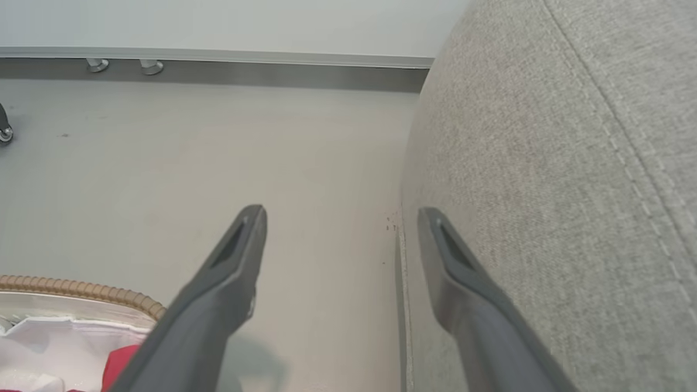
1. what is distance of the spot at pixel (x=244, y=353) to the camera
16.0 inches.
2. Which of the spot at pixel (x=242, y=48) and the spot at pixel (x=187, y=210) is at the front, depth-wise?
The spot at pixel (x=187, y=210).
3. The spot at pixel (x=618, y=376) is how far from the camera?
3.9 inches.
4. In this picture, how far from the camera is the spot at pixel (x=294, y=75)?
28.6 inches.
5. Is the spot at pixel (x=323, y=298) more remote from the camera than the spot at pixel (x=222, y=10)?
No.
